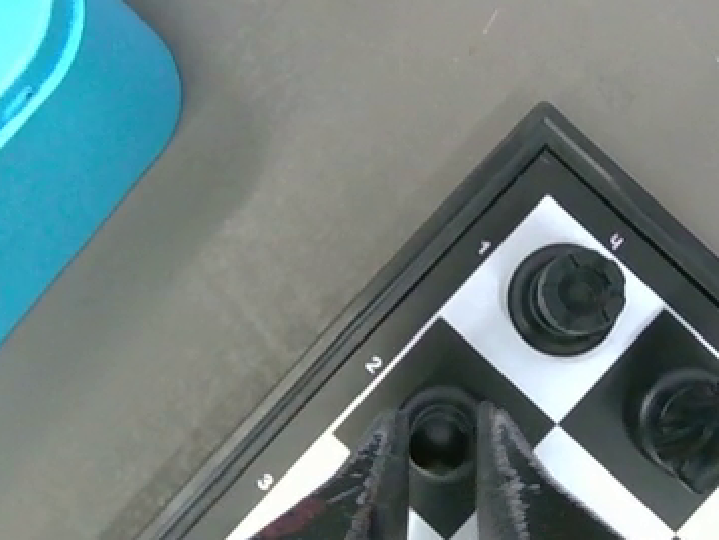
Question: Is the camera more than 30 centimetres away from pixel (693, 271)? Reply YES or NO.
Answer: NO

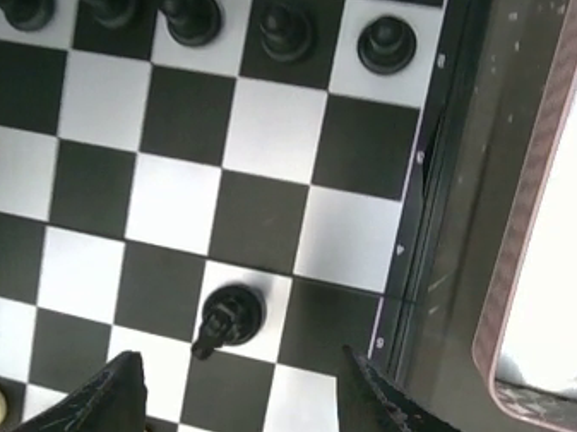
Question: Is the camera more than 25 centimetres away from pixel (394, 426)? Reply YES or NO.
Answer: NO

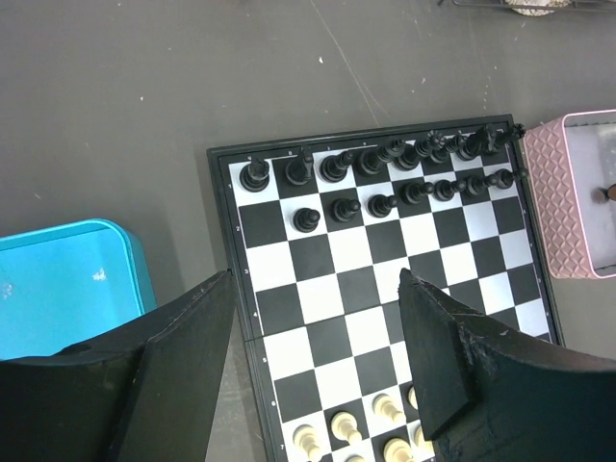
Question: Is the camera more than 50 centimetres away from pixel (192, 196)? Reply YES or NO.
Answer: NO

